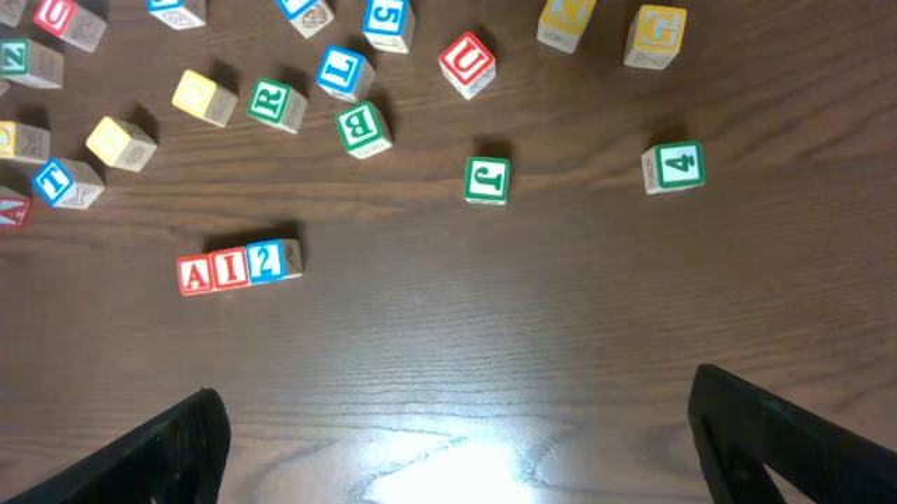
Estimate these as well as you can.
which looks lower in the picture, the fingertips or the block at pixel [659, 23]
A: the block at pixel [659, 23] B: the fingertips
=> B
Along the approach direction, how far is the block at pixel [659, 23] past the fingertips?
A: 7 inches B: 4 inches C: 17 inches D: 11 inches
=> D
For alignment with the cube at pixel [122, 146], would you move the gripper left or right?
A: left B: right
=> A
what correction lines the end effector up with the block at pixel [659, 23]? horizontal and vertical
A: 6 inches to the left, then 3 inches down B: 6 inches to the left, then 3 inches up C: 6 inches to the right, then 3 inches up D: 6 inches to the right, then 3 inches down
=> C
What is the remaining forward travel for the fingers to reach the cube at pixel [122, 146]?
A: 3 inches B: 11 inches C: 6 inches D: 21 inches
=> B
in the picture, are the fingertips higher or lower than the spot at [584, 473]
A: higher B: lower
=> A
